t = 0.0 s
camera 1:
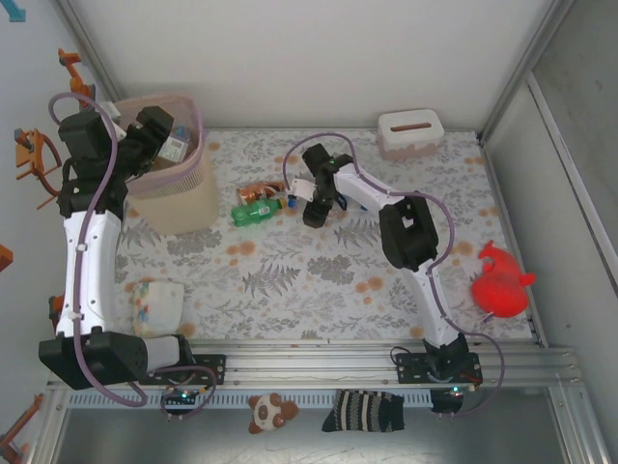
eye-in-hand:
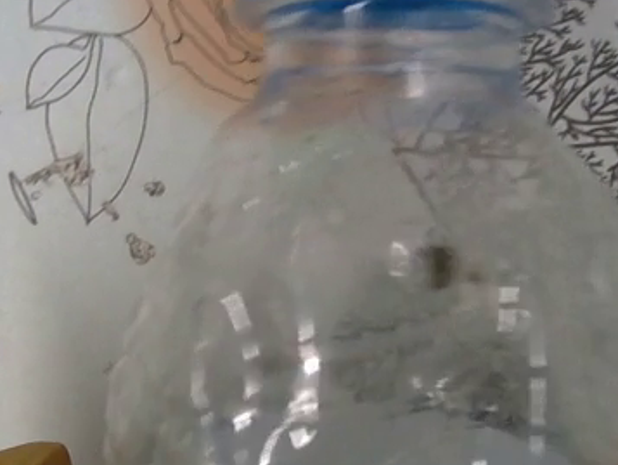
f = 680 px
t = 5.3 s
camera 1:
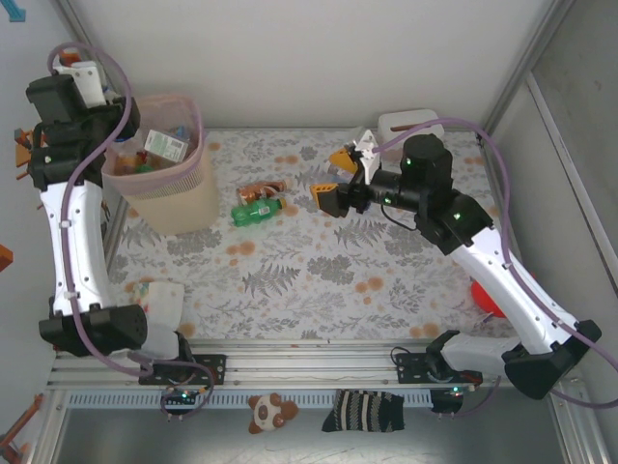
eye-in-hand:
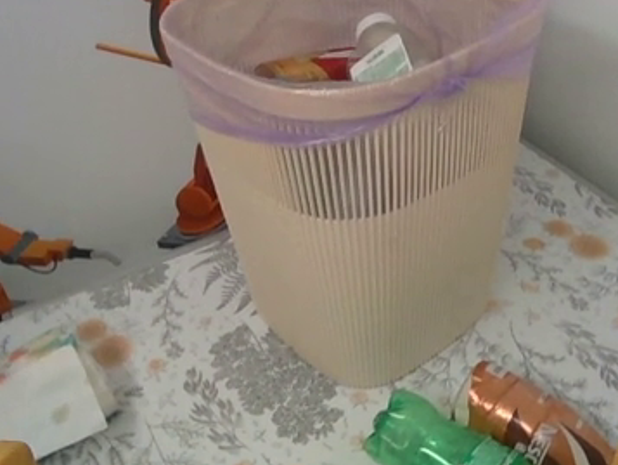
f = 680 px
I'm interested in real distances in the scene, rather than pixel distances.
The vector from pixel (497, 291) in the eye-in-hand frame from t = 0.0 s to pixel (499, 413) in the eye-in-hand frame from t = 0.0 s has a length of 1.2 cm.
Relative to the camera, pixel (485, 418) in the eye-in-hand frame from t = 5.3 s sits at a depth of 50.7 cm.
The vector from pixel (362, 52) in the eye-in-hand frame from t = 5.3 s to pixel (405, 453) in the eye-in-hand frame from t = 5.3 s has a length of 34.8 cm.
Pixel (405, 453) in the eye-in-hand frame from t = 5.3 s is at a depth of 48.7 cm.
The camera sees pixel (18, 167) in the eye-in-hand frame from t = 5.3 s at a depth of 71.6 cm.
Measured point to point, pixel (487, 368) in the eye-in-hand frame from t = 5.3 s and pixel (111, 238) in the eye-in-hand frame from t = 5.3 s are 48.1 cm apart.
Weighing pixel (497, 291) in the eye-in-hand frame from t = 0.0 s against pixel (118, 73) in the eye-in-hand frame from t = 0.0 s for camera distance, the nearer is pixel (497, 291) in the eye-in-hand frame from t = 0.0 s.
